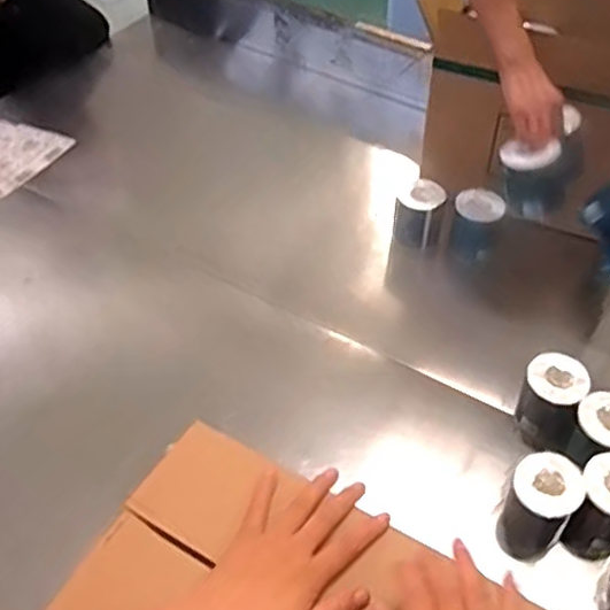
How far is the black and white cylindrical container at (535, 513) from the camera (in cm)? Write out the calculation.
Endpoints: (566, 457), (504, 551)
Actual size ≈ 16.1 cm
Size in the image = sqrt((566 - 504)^2 + (551 - 457)^2) = 113 px
Focal length ≈ 730 px
Depth = focal length * actual size / size in the image = 730 * 16.1 / 113 = 104.0 cm
